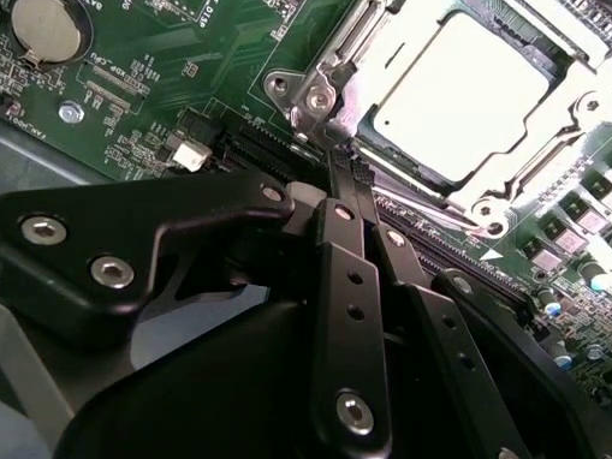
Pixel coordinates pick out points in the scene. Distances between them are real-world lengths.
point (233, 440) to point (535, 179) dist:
14 centimeters
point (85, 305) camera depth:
7 centimeters
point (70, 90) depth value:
15 centimeters
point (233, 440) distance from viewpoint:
6 centimeters
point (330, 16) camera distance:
14 centimeters
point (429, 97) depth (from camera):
14 centimeters
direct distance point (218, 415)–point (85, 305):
2 centimeters
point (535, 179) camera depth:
16 centimeters
